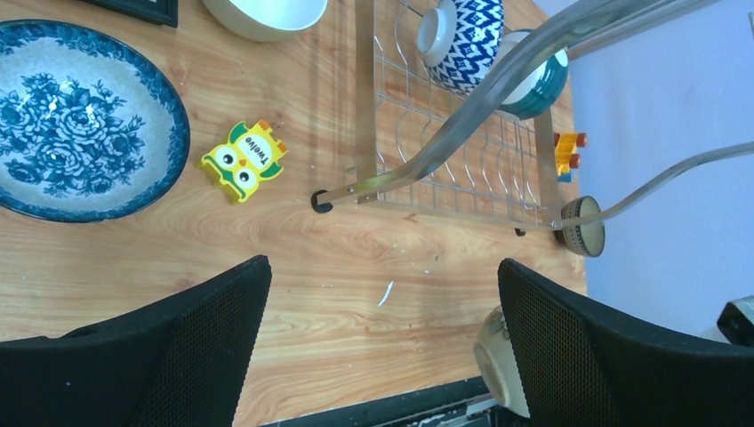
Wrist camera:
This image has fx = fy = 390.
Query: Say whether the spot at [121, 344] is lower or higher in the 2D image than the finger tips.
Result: In the 2D image, the spot at [121, 344] appears lower than the finger tips.
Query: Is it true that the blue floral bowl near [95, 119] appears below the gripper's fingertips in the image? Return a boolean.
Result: False.
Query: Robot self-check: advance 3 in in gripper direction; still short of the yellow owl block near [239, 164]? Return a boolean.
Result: True
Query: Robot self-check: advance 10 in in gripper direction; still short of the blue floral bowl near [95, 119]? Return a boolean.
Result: False
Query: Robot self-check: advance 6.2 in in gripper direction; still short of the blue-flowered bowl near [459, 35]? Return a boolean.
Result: True
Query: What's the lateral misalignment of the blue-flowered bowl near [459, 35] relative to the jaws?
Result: Close to 7.2 cm to the right.
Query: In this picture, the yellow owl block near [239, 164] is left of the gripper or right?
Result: The yellow owl block near [239, 164]? left.
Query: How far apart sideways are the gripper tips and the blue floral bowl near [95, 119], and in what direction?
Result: 20.1 cm to the left, more or less.
